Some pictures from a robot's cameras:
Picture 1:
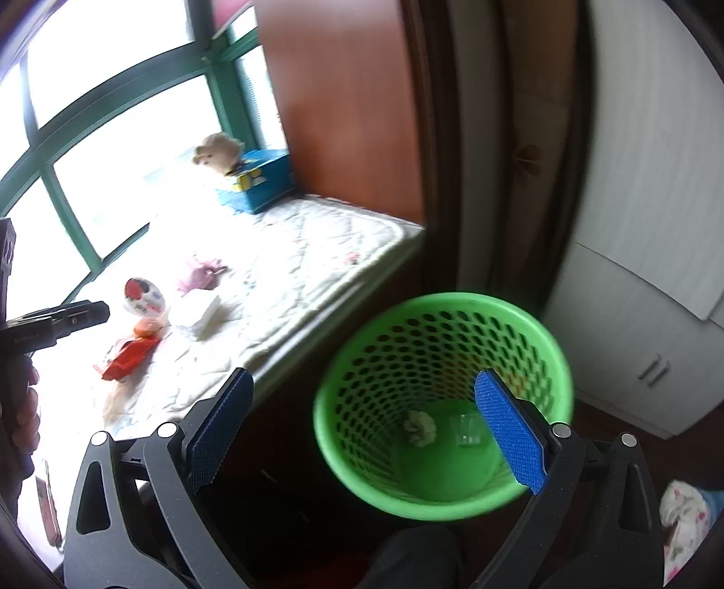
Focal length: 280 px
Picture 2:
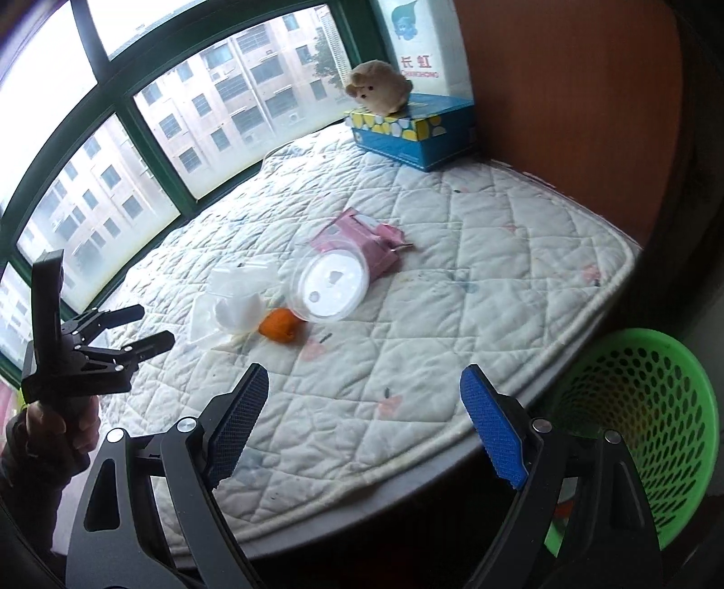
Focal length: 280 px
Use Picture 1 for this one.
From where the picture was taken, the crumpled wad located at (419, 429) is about 17.2 inches away.
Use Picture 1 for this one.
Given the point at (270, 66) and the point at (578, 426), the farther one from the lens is the point at (578, 426).
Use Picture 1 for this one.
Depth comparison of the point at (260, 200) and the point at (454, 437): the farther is the point at (260, 200).
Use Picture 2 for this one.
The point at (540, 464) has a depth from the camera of 2.0 inches.
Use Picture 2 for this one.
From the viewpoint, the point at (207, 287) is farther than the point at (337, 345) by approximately 5.6 inches.
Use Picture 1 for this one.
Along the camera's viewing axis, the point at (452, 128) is 12.0 inches out.
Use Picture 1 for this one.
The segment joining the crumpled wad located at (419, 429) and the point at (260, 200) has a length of 20.5 inches.
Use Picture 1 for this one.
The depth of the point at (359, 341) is 13.6 inches.
